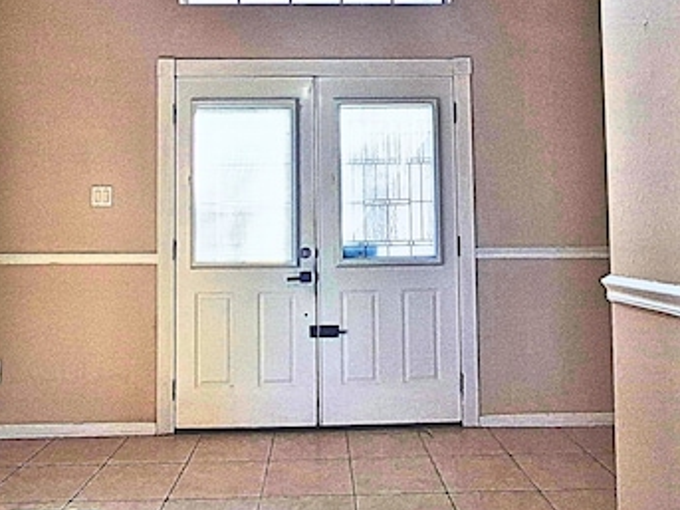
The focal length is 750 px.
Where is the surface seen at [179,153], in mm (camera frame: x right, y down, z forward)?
(-858, -544, 3986)

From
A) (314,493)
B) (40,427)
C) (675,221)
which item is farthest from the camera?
(40,427)

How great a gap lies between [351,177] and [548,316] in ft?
4.29

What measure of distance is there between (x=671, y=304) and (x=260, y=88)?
9.89ft

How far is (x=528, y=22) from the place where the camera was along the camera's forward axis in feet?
13.3

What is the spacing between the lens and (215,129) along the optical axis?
4017mm

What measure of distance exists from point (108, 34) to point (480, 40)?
6.62 feet

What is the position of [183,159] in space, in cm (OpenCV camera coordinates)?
(-84, -51, 399)

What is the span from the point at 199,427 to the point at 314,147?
1609mm

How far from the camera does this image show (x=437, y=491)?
10.2ft

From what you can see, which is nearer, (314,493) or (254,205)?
(314,493)

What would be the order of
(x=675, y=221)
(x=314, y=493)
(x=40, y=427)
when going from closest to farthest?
(x=675, y=221), (x=314, y=493), (x=40, y=427)

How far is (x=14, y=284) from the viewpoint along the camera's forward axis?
3966 millimetres

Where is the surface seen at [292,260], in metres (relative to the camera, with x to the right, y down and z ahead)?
(-0.26, 0.03, 4.05)

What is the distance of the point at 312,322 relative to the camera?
160 inches

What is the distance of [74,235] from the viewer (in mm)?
3988

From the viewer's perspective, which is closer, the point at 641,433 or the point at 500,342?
the point at 641,433

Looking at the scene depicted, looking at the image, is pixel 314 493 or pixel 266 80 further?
pixel 266 80

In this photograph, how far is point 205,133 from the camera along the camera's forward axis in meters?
4.01

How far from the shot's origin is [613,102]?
5.26ft

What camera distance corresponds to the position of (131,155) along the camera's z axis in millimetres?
3986

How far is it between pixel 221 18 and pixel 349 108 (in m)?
0.85

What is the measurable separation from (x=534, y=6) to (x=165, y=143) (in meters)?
2.15
